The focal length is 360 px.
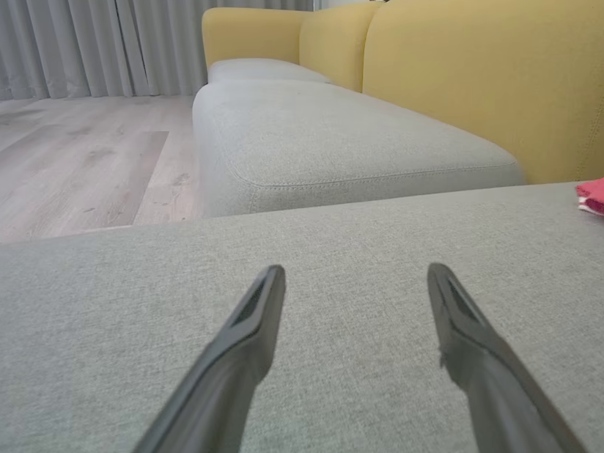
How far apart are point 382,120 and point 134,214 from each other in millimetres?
840

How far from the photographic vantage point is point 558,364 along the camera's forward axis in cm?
14.7

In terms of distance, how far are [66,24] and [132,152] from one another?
76.62 inches

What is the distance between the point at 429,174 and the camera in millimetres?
558

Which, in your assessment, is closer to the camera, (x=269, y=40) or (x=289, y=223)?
(x=289, y=223)

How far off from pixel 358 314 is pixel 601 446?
116 millimetres

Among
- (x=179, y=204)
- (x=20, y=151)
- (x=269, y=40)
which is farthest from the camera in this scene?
(x=269, y=40)

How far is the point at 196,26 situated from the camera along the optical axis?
3123mm

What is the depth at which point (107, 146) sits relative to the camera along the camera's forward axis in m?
1.865

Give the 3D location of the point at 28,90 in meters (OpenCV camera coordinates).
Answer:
(-2.122, -1.058, 3.078)

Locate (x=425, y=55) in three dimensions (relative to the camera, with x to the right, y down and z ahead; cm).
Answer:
(35.5, -49.6, 101.5)

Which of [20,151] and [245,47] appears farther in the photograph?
[245,47]

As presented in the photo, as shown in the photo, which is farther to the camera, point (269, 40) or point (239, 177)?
point (269, 40)

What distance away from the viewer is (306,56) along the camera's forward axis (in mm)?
2284

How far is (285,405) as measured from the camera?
14.1 cm

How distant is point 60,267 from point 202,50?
338.1cm

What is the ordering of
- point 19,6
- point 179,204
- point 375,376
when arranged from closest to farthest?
1. point 375,376
2. point 179,204
3. point 19,6

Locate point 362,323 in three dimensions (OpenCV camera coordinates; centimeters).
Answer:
(3.1, 5.0, 17.9)

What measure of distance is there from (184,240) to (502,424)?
255 mm

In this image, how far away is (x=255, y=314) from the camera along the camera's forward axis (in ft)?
0.270

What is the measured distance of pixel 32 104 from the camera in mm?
2850

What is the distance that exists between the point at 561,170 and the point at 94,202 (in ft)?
4.388

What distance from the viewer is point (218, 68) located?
200.4 cm
